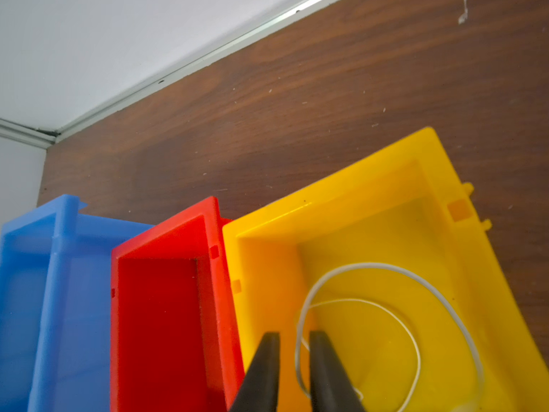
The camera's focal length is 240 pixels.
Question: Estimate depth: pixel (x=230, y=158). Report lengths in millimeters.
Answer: 267 mm.

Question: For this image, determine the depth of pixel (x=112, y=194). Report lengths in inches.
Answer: 15.0 in.

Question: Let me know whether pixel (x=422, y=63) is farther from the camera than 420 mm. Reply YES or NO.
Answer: NO.

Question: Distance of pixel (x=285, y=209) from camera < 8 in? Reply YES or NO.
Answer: YES.

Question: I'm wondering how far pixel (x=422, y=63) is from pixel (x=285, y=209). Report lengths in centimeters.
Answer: 15.9 cm.

